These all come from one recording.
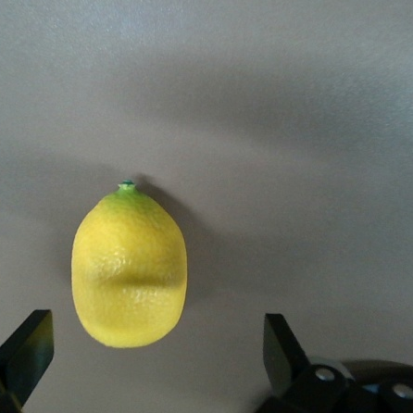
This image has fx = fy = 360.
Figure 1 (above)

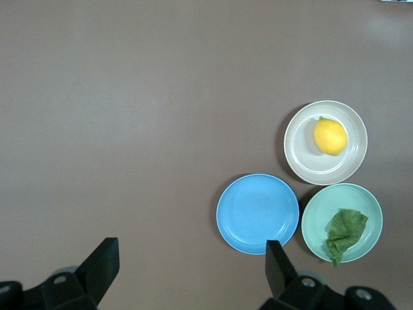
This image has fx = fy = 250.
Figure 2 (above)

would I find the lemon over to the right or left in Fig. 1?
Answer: left
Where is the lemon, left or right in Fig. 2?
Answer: right
